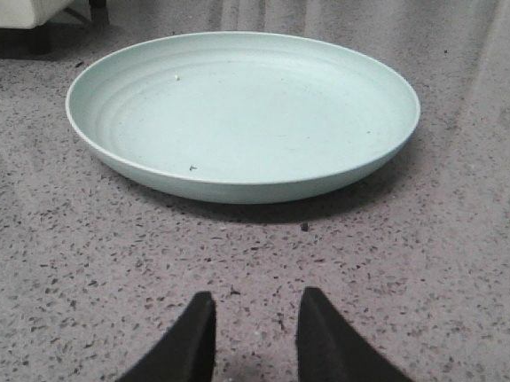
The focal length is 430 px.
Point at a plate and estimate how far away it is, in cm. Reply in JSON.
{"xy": [235, 117], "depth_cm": 27.9}
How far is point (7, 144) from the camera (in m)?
0.252
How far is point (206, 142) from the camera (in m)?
0.255
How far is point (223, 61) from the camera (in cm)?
33.6
